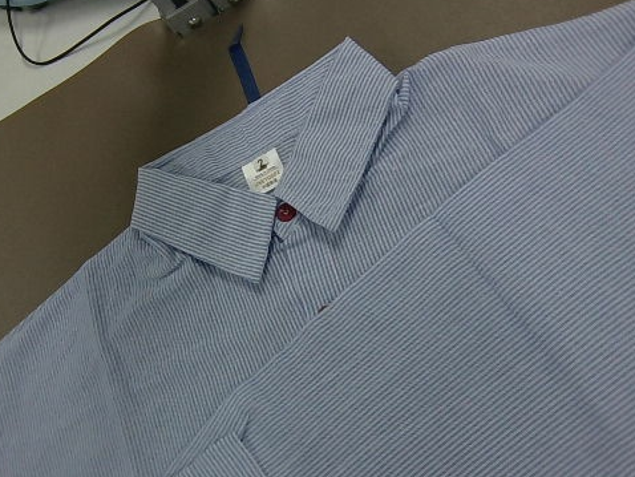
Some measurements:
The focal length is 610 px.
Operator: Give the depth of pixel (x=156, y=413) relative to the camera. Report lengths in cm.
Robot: 37.2 centimeters
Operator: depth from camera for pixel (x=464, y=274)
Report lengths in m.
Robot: 0.329 meters
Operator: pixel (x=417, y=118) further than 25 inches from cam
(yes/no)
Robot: No
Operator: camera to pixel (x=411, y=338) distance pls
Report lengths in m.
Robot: 0.329 meters
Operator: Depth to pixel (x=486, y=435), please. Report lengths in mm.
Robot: 302 millimeters
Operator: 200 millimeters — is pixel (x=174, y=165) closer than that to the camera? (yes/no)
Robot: No
